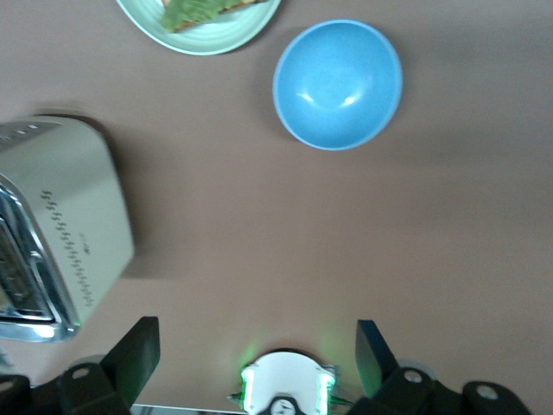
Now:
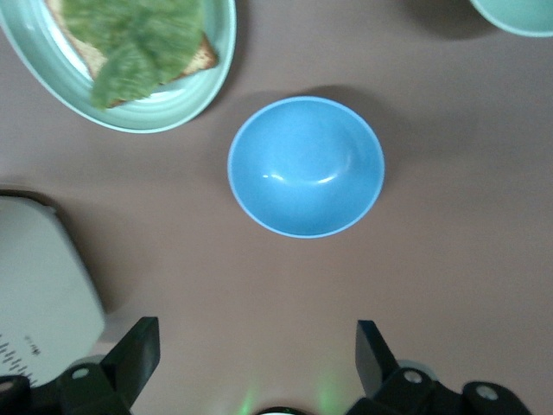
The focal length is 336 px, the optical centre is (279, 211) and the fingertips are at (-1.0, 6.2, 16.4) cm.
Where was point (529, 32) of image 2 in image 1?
out of view
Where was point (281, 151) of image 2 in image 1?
[315, 73]
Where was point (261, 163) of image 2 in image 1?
[299, 83]
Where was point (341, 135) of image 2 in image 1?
[365, 58]
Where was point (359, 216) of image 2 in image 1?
[375, 130]
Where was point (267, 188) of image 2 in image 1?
[301, 106]
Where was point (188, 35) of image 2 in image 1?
out of view
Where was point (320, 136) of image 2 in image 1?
[348, 59]
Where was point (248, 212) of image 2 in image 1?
[286, 122]
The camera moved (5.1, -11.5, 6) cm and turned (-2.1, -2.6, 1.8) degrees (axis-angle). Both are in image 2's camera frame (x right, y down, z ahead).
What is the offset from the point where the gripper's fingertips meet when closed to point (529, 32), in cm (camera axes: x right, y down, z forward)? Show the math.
In image 1: out of view, so can't triangulate
Depth: about 21.7 cm
Right of the camera: about 16.3 cm
Down from the camera: about -11.7 cm
Offset = (right, down, depth) - fingertips = (16.3, -11.7, 21.7) - (-1.0, 6.2, 16.4) = (17.3, -17.9, 5.3) cm
Between the fingers? no
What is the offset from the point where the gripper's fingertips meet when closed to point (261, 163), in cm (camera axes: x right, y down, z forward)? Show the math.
In image 1: (299, 83)
Lens distortion: small
Without the rotation = (299, 83) rotated by (2.1, 2.6, -1.8) degrees = (310, 67)
Parallax in y = 67 - 163 = -96 px
Pixels from centre = 67 - 211 = -144 px
Depth = (focal length * move down - pixels from centre * move ahead) / parallax = (336 * (-11.5) - (-144) * 6) / (-96) = (-3864 - (-864)) / (-96) = -3000 / (-96) = 31.2 cm
Right of the camera = (x - centre x) * depth / focal length = (261 - 279) * 31.2 / 336 = -1.7 cm
Down from the camera = (y - centre y) * depth / focal length = (163 - 211) * 31.2 / 336 = -4.5 cm
Offset = (right, down, depth) - fingertips = (-1.7, -4.5, 31.2) - (-1.0, 6.2, 16.4) = (-0.7, -10.7, 14.8) cm
Between the fingers? no
